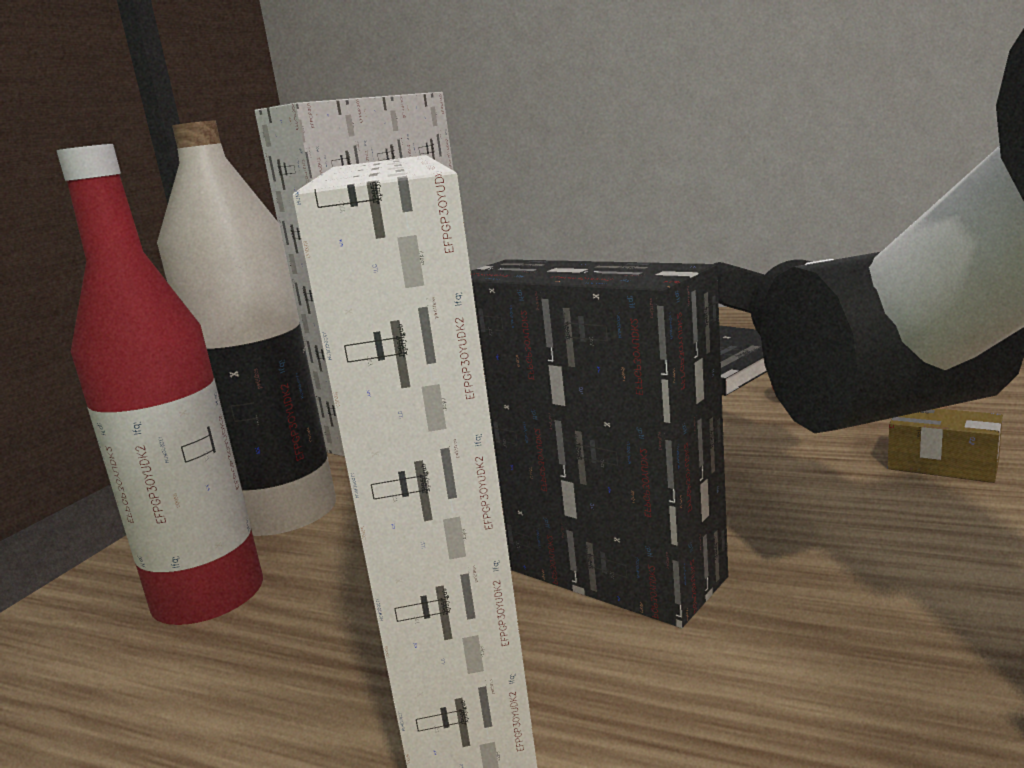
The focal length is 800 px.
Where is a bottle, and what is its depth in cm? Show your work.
Location: (247, 332)
Edges: (190, 123), (292, 529)
Size in the image = sqrt((292 - 190)**2 + (529 - 123)**2) = 419 px
True size ~ 31.1 cm
Depth = focal length * true size / size in the image = 800 * 31.1 / 419 = 59.4 cm
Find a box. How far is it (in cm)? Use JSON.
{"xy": [608, 427], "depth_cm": 44.5}
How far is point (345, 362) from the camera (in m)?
0.277
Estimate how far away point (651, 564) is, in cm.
45.8
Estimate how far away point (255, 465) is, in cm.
61.1
